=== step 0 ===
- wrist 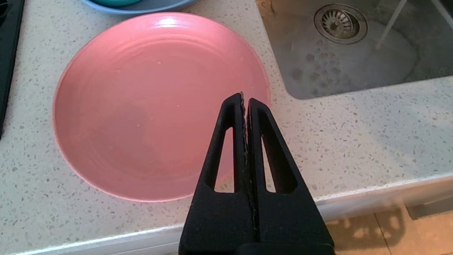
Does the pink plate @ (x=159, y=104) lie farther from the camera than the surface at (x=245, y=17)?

No.

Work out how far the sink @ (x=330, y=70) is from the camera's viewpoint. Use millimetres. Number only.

605

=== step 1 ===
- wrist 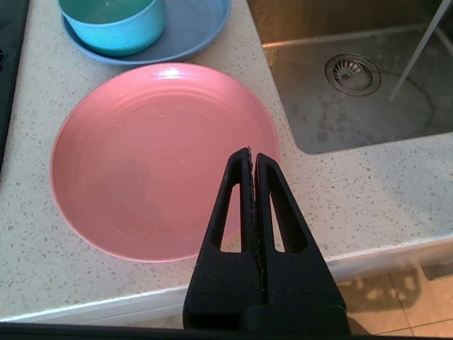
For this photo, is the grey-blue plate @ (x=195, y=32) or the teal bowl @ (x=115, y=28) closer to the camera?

teal bowl

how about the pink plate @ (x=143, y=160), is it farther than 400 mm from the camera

No.

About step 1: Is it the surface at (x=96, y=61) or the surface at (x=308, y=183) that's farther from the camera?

surface at (x=96, y=61)

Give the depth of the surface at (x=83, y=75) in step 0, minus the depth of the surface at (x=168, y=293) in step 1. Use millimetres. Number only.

41

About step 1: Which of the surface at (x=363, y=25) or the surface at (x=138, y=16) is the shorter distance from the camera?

surface at (x=138, y=16)

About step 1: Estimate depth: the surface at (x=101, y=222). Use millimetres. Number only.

262

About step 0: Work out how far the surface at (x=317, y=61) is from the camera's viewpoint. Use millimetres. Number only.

612

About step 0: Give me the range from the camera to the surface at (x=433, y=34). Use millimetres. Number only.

656

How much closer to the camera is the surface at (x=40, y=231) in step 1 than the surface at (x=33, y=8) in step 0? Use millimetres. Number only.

79

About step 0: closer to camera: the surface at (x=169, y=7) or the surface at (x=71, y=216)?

surface at (x=71, y=216)

